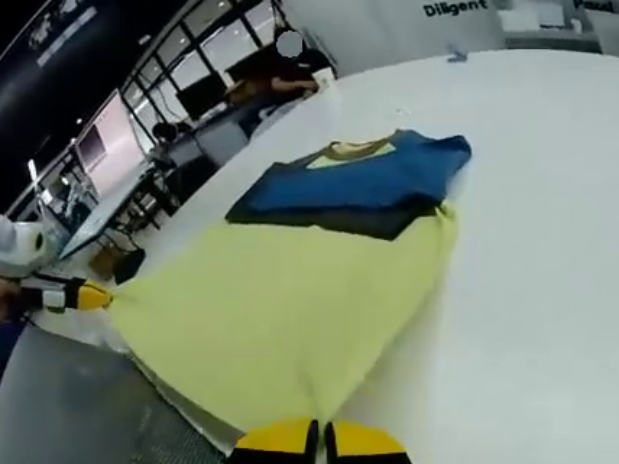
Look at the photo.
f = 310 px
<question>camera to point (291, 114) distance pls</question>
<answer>967 mm</answer>
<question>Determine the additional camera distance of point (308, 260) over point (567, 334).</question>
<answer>165 mm</answer>
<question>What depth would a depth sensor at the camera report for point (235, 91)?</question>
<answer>2278 mm</answer>
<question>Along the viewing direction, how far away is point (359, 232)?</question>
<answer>304 mm</answer>
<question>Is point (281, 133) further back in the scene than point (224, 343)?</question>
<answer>Yes</answer>
